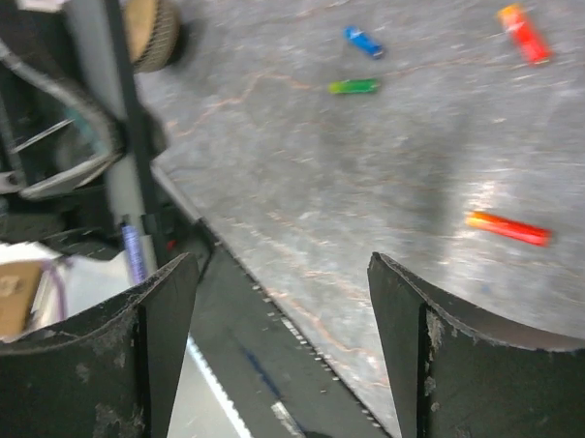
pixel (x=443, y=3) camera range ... 26.8 centimeters
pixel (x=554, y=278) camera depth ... 21.3 centimeters
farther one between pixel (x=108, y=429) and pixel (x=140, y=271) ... pixel (x=140, y=271)
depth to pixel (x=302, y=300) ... 33.1 centimeters
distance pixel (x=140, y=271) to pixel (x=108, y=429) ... 10.3 centimeters
